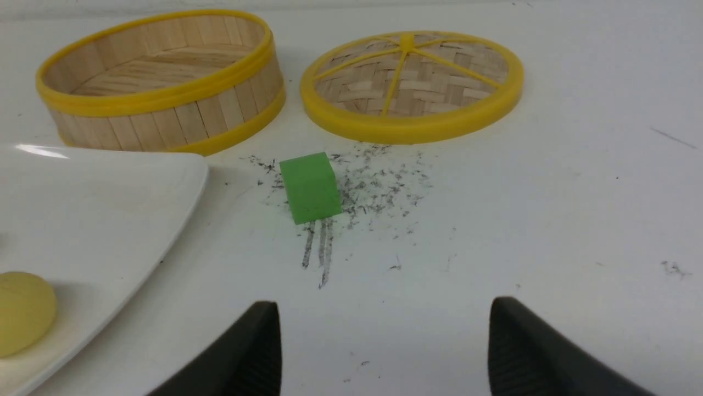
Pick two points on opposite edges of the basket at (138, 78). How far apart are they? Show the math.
Actual size ≈ 20.3 cm
Edges: (50, 113), (277, 64)
Size in the image = √((277 − 50)² + (113 − 64)²) = 232 px
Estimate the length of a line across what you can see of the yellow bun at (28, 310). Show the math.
Actual size ≈ 4.1 cm
Edges: (28, 273), (28, 346)
Size in the image = 346 − 273 = 73 px
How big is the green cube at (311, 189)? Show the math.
Actual size ≈ 4.7 cm
Edges: (303, 156), (319, 219)
Size in the image = √((319 − 303)² + (219 − 156)²) = 65 px
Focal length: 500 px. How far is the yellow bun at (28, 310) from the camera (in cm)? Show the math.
Distance = focal length × actual size / size in the image = 500 × 4.1 / 73 = 28.1 cm
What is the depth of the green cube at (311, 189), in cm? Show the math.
Distance = focal length × actual size / size in the image = 500 × 4.7 / 65 = 36.2 cm
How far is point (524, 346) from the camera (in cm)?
9.4
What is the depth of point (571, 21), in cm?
60.8
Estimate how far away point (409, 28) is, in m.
0.640
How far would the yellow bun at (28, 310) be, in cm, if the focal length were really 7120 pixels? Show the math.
Distance = focal length × actual size / size in the image = 7120 × 4.1 / 73 = 399.9 cm
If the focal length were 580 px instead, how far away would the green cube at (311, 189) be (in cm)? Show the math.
Distance = focal length × actual size / size in the image = 580 × 4.7 / 65 = 41.9 cm
